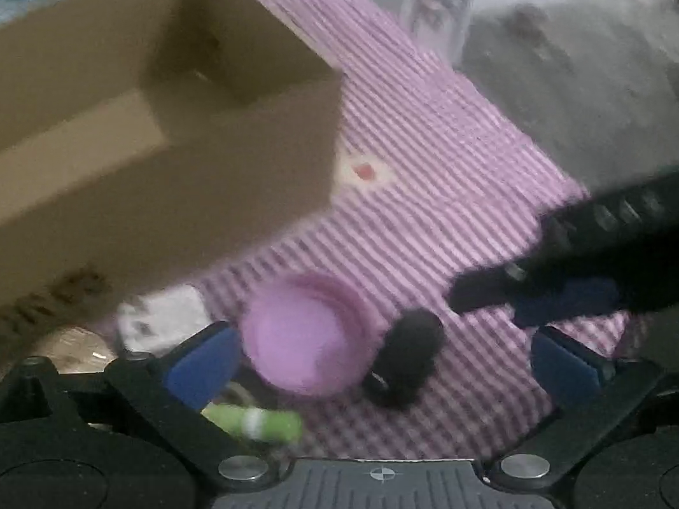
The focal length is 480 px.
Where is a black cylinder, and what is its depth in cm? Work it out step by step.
Location: (406, 359)
Endpoints: (381, 348), (433, 371)
Size in pixels = sqrt((433 - 381)^2 + (371 - 348)^2) = 57 px
True size: about 3.0 cm
Depth = focal length * true size / size in pixels = 480 * 3.0 / 57 = 25.3 cm
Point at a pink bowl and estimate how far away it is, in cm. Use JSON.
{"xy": [307, 340], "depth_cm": 25.3}
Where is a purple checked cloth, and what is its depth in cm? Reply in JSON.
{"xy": [447, 155], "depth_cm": 36.4}
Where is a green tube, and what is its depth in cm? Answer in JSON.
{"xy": [256, 422], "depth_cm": 20.7}
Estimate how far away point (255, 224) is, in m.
0.253
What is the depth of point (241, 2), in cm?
29.5
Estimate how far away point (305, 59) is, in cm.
26.1
